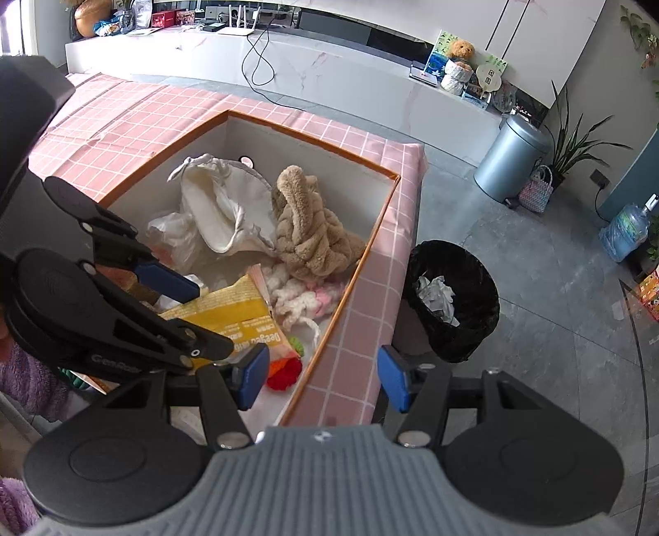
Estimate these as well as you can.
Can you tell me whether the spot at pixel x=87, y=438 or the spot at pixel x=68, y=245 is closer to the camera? spot at pixel x=87, y=438
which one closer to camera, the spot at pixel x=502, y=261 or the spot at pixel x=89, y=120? spot at pixel x=89, y=120
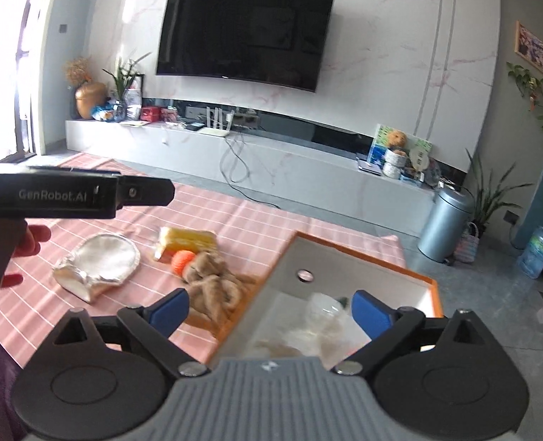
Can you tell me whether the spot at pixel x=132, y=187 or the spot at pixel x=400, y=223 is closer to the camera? spot at pixel x=132, y=187
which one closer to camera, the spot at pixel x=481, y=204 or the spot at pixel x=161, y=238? spot at pixel x=161, y=238
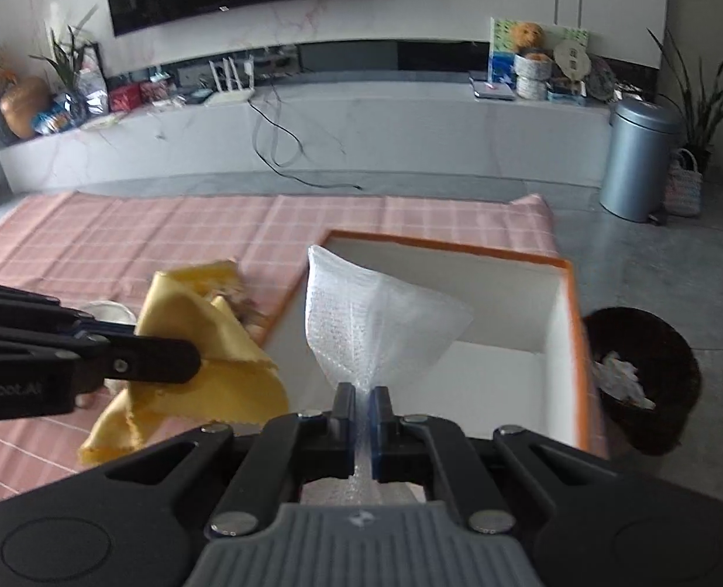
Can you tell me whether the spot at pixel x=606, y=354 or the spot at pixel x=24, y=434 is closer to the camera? spot at pixel x=24, y=434
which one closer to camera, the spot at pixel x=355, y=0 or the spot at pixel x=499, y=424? spot at pixel x=499, y=424
